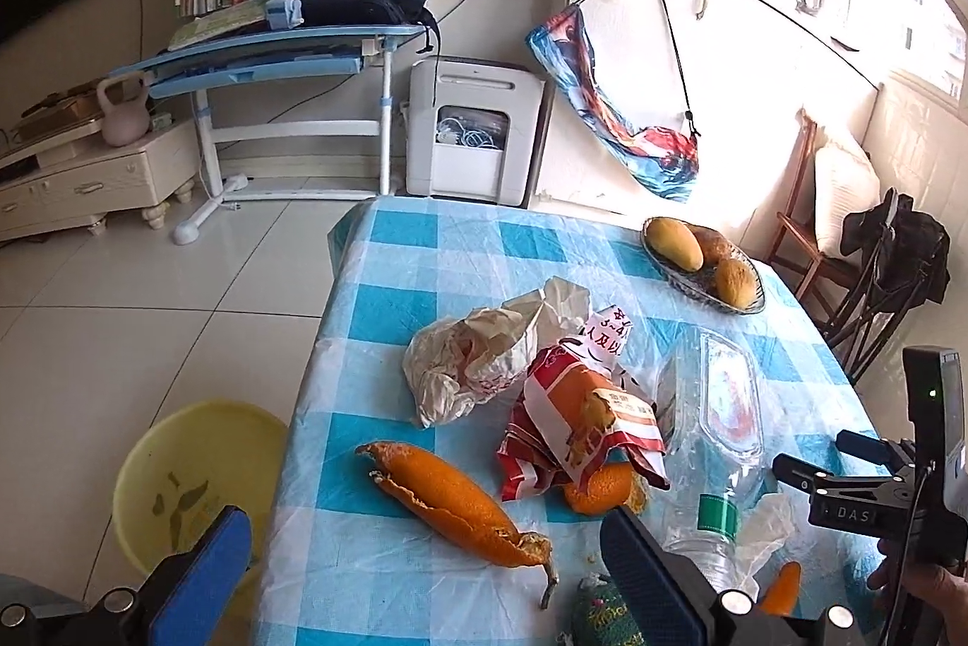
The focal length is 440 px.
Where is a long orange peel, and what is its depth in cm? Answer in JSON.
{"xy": [447, 505], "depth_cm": 17.9}
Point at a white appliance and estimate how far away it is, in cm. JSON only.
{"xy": [472, 134], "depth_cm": 109.5}
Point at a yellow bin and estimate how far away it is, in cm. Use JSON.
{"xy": [200, 473], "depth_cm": 50.3}
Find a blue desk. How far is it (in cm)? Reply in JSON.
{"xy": [278, 63], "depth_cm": 73.7}
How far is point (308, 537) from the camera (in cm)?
18.5
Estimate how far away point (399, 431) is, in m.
0.229
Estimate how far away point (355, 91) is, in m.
1.158
